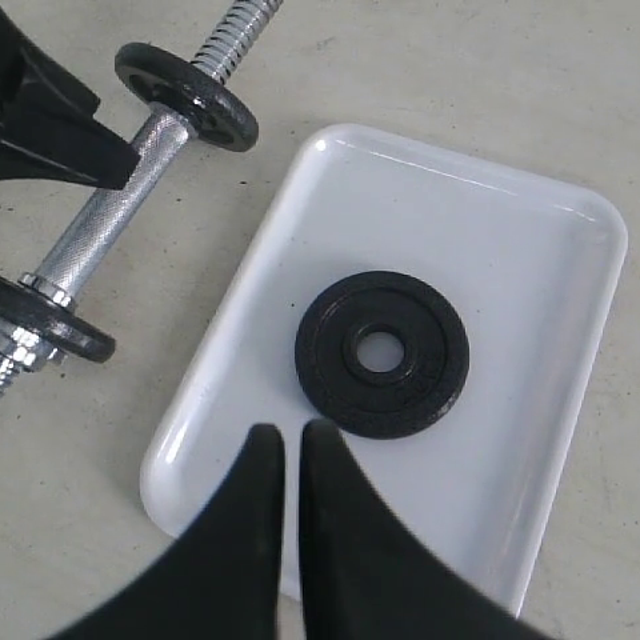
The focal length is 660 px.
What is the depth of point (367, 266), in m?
0.39
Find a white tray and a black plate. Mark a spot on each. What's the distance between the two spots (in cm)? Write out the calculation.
White tray: at (470, 227), depth ~ 39.3 cm
Black plate: at (423, 367), depth ~ 35.0 cm
Difference in the image plane ~ 8.7 cm
Depth difference = 39.3 - 35.0 = 4.3 cm
Straight-line distance = sqrt(difference in the image plane**2 + depth difference**2) = sqrt(8.7**2 + 4.3**2) = 9.7 cm
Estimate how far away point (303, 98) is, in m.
0.45
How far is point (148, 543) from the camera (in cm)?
34.4
